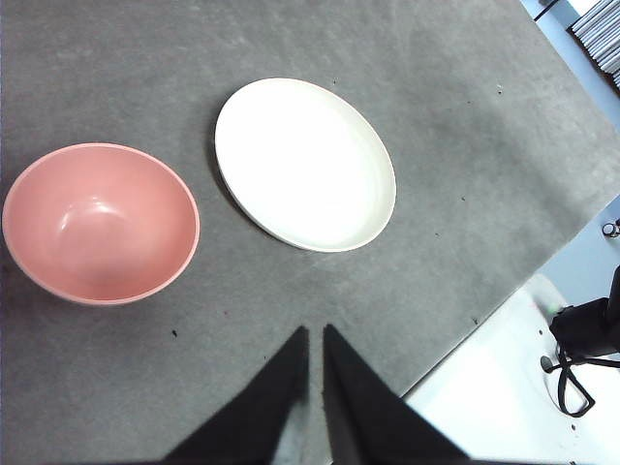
In this picture, how far from the camera is the point at x=157, y=228, in millimeters?
Answer: 355 mm
How much is the distance from the point at x=157, y=228 to the point at x=437, y=361, in millimeters?
Answer: 297 mm
which is nearer, the point at x=373, y=113 or the point at x=53, y=15
Answer: the point at x=53, y=15
Who's closer to the camera, the point at x=459, y=157 or the point at x=387, y=267?
Answer: the point at x=387, y=267
